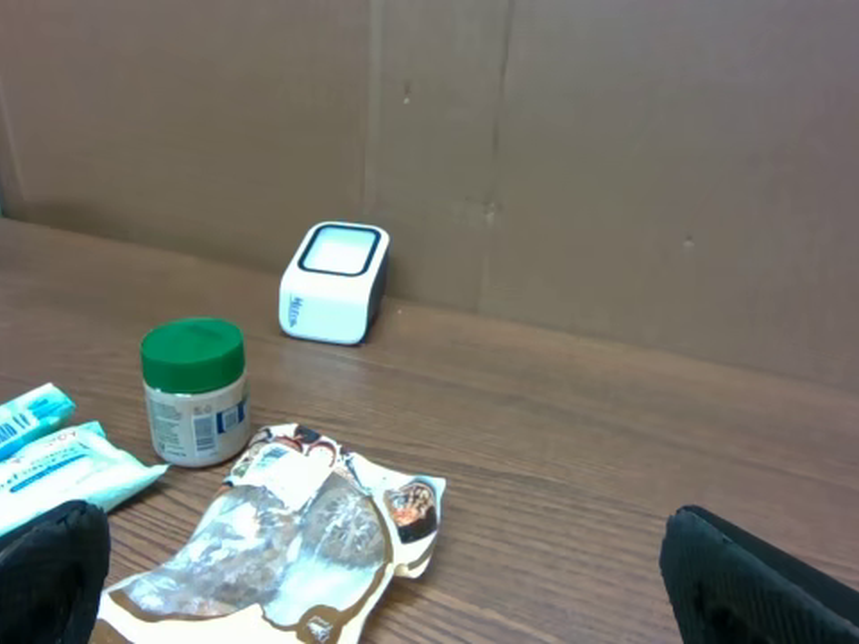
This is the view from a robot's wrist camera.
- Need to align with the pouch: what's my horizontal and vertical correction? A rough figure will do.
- 0.05 m to the left and 0.16 m down.
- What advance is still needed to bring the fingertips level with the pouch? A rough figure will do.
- 0.16 m.
